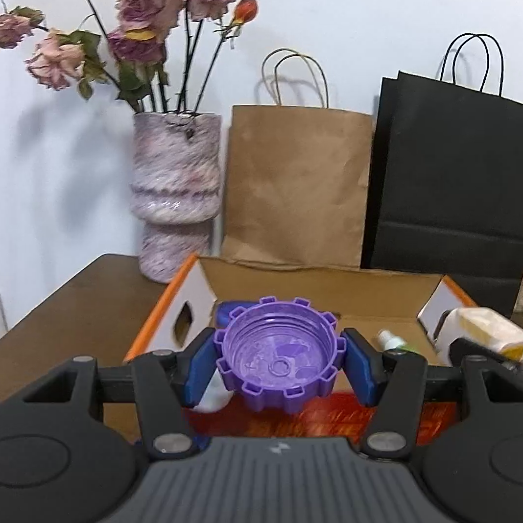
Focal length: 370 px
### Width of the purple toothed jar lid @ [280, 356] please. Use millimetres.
49 millimeters

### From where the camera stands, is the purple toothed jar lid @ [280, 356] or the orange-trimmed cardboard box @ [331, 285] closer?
the purple toothed jar lid

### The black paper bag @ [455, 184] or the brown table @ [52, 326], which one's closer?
the brown table

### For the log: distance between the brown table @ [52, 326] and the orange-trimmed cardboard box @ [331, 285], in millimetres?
347 millimeters

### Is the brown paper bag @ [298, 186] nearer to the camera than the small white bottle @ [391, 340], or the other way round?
the small white bottle

